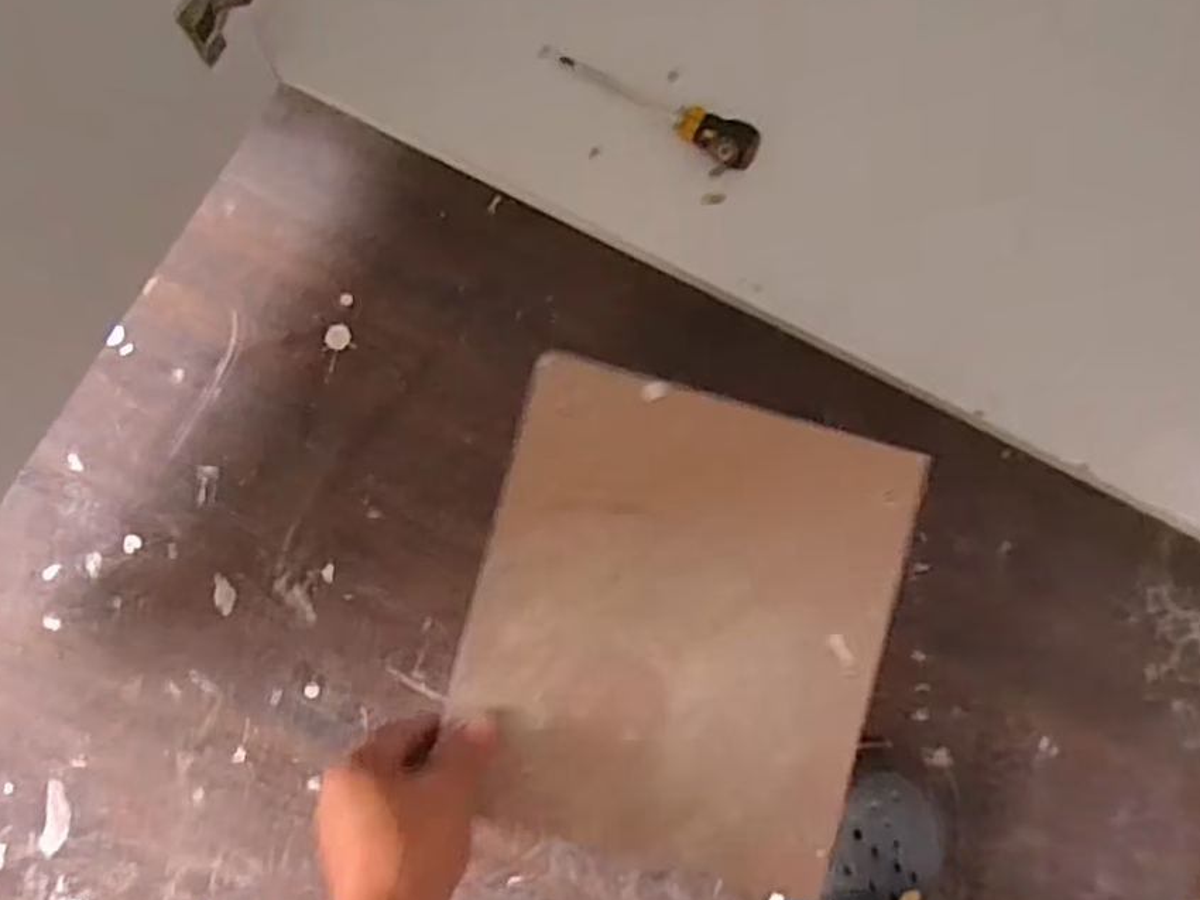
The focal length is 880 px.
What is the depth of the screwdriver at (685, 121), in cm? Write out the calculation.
Edge pixels: (556, 63), (760, 138)
True span parallel to the image plane ~ 15.8 cm
Span in the image = sqrt((760 - 556)**2 + (138 - 63)**2) = 217 px
Distance from the camera = focal length * true span / span in the image = 880 * 15.8 / 217 = 64.1 cm
